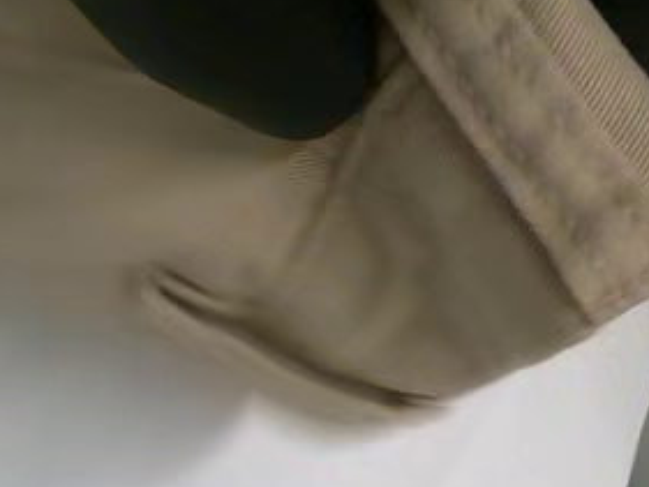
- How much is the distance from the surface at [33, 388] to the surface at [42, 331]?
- 1.4 cm
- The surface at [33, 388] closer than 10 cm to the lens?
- No
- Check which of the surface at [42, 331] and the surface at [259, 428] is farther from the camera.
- The surface at [259, 428]
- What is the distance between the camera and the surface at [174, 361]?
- 26.7 cm
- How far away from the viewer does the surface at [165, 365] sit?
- 26.5 cm
